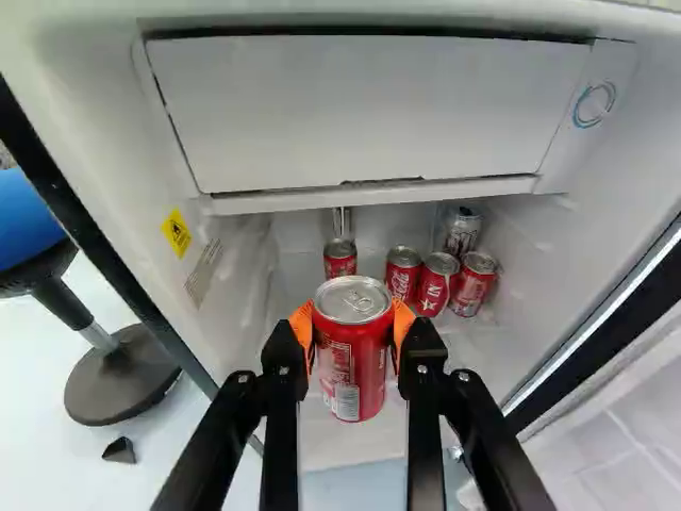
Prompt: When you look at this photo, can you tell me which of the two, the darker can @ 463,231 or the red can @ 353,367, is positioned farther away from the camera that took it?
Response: the darker can

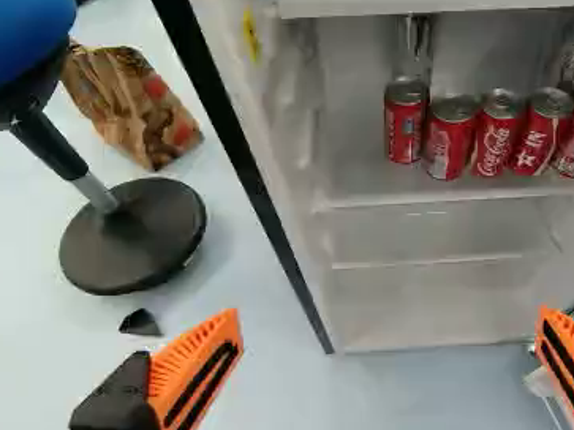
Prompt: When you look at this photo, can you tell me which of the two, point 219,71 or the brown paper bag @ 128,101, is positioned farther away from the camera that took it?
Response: the brown paper bag @ 128,101

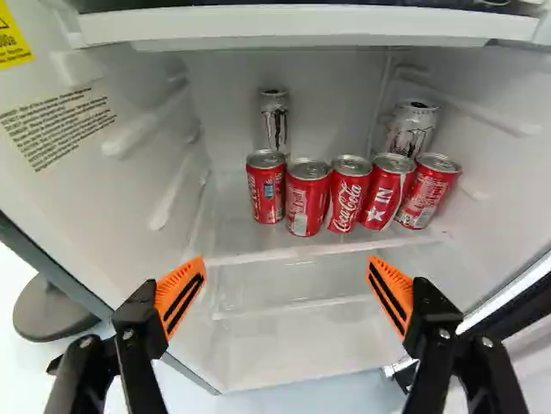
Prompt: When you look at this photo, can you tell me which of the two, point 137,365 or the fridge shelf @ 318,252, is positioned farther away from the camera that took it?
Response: the fridge shelf @ 318,252

